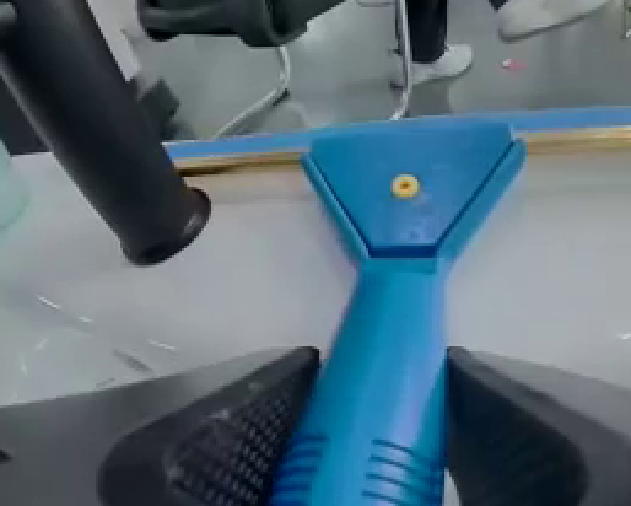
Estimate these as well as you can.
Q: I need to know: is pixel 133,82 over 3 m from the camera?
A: nope
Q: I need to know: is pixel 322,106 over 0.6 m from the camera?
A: yep
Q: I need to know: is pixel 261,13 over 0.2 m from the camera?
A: yep
